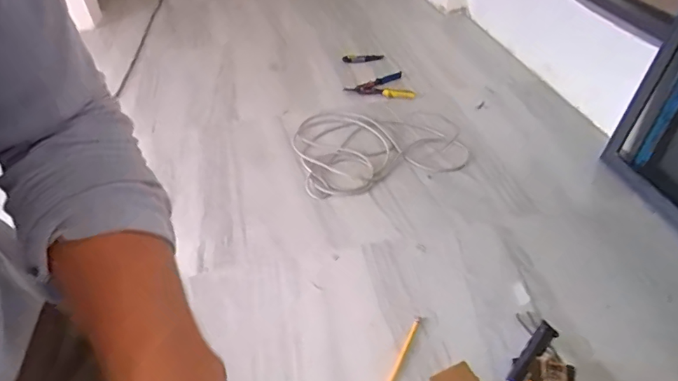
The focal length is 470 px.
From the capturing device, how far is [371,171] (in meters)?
1.34

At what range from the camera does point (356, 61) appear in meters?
1.85

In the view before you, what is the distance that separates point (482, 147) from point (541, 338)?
39.39 inches

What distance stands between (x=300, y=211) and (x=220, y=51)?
1.12 metres

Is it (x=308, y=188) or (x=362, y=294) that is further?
(x=308, y=188)

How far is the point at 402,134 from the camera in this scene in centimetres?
149.0

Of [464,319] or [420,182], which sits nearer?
[464,319]

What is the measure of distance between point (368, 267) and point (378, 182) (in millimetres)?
323

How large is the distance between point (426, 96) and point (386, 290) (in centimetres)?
91.9

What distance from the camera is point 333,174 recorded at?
4.390 ft

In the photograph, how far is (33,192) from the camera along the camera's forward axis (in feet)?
0.91

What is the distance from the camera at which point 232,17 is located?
2.25 m

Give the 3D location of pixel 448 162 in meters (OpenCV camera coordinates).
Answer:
(0.331, -0.083, 1.423)

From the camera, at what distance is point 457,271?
106.3 cm

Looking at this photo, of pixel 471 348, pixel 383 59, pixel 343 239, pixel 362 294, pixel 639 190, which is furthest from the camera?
pixel 383 59

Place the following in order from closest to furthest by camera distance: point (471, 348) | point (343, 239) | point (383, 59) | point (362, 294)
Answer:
point (471, 348), point (362, 294), point (343, 239), point (383, 59)

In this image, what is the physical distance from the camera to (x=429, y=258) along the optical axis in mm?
1093

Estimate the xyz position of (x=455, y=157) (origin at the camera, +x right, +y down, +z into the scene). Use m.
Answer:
(0.363, -0.101, 1.470)

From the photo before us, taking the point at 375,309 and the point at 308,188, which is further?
the point at 308,188

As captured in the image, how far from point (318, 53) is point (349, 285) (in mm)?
1247

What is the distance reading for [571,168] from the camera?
144.8cm

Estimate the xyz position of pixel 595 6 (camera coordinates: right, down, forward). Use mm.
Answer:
(785, -564, 1447)

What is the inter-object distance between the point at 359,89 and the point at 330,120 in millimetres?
216
